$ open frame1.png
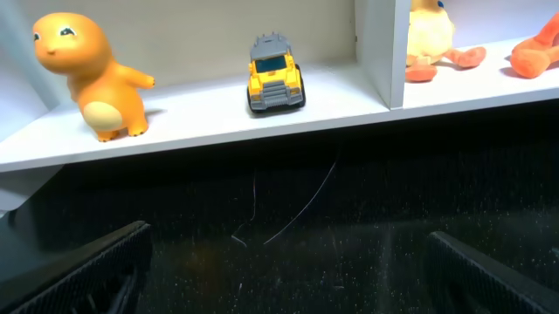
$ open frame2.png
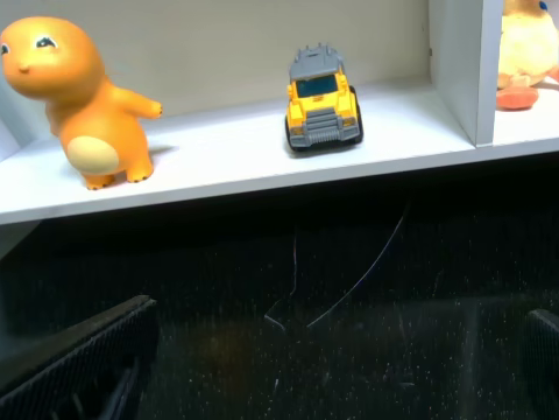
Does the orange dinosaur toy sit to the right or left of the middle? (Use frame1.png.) Left
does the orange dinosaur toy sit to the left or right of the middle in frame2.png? Left
